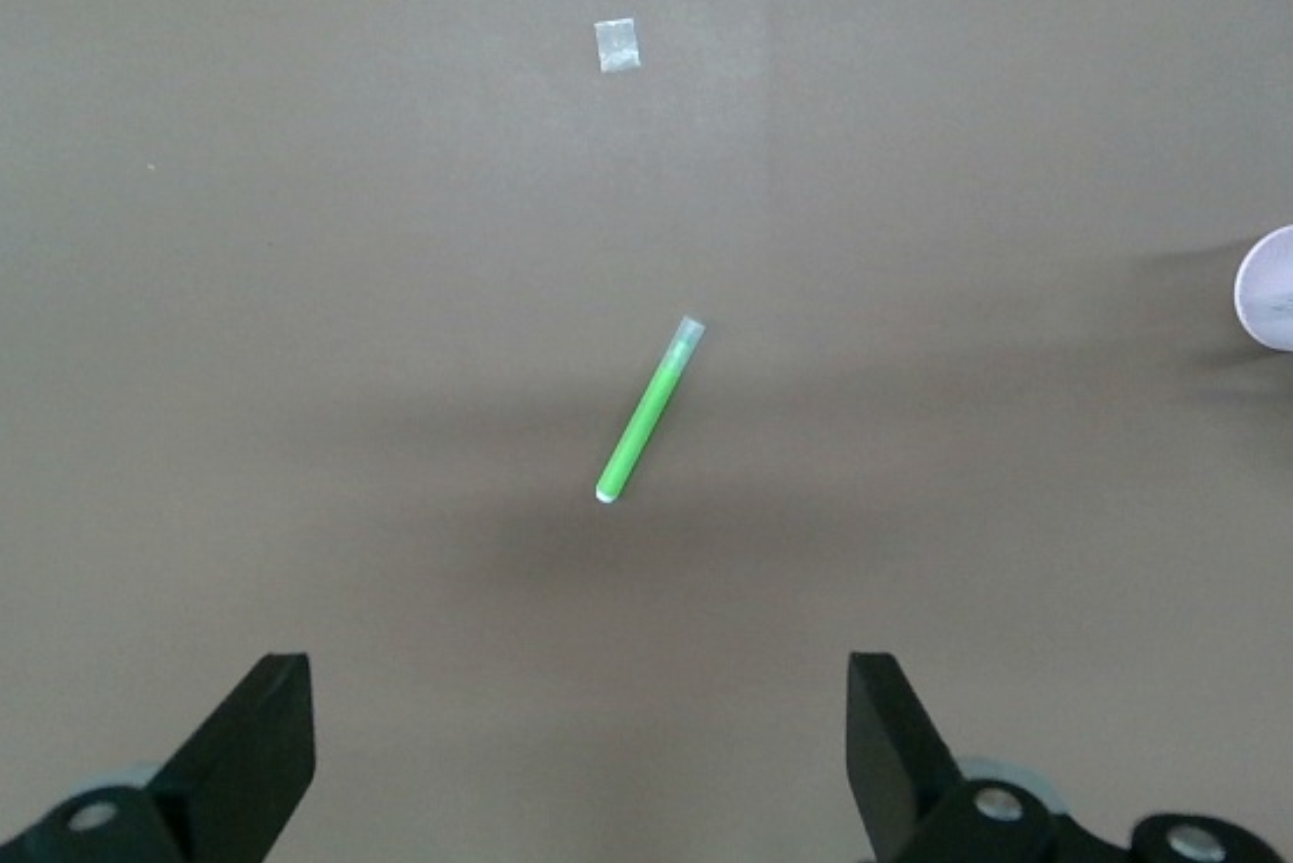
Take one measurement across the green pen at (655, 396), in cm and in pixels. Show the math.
Physical span ≈ 13.2 cm
Edge pixels: (601, 501), (695, 321)
Apparent span = √((695 - 601)² + (501 - 321)²) = 203 px
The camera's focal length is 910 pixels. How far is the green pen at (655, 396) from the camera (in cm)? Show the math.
Distance from the camera = focal length · physical span / apparent span = 910 · 13.2 / 203 = 59.2 cm
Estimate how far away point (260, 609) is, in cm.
60.9
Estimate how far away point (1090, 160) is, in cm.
56.3
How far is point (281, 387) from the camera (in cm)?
58.7
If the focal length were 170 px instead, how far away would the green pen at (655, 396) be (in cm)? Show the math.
Distance from the camera = focal length · physical span / apparent span = 170 · 13.2 / 203 = 11.1 cm
